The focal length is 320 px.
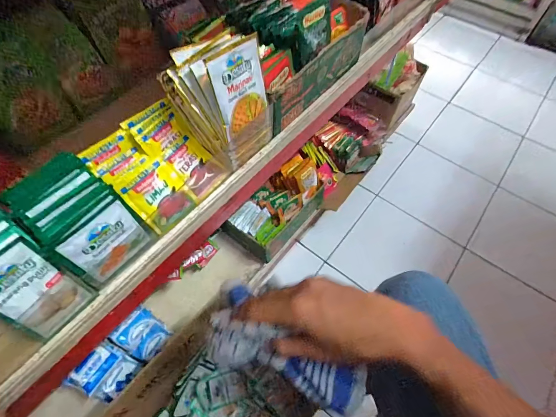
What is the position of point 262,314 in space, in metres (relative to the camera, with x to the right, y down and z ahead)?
(-0.014, 0.097, 0.293)

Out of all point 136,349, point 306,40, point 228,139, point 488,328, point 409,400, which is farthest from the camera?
point 488,328

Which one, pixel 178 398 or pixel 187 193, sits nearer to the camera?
pixel 187 193

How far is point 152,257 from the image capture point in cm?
38.2

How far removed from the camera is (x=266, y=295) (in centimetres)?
30.5

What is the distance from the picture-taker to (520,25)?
4.729 ft

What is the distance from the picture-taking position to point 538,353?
2.812ft

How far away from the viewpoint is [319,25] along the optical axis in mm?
452

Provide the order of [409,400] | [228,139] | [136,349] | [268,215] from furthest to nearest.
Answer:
[268,215] > [136,349] > [228,139] > [409,400]

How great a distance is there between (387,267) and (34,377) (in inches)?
39.59

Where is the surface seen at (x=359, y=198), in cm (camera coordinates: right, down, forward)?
(29.2, -3.7, 114.3)

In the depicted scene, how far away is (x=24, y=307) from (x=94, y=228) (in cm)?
9.8

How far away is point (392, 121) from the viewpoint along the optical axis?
1.02 metres

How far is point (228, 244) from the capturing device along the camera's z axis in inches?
33.56

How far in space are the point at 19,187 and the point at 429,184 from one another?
1.13 metres

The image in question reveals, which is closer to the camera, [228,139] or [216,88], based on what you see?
[216,88]

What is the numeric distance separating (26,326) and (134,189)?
0.557 feet

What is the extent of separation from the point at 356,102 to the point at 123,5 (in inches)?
28.44

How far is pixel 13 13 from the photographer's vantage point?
452 millimetres

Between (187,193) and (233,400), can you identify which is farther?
(233,400)

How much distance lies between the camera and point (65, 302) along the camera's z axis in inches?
13.07

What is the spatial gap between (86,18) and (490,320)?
4.086ft

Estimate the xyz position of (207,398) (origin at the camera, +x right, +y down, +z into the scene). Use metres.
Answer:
(-0.152, 0.409, 0.687)
